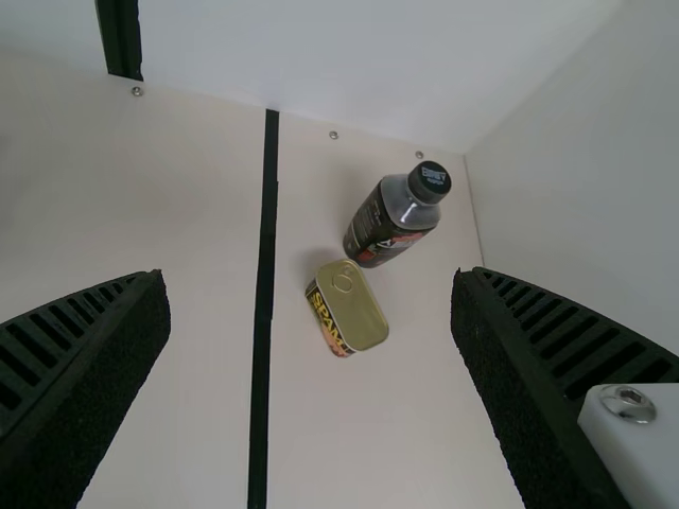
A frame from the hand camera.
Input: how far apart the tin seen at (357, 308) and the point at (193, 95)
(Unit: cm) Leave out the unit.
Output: 34.7
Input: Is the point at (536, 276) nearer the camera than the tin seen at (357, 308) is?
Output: No.
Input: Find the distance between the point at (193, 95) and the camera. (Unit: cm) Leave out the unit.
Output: 53.6
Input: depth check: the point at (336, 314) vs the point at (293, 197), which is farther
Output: point at (293, 197)
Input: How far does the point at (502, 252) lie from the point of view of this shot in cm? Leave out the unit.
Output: 57.2
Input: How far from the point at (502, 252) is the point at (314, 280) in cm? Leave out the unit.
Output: 28.1
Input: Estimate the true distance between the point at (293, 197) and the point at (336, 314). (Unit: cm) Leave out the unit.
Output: 17.3
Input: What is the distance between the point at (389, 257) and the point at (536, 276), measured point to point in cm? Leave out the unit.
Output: 18.8
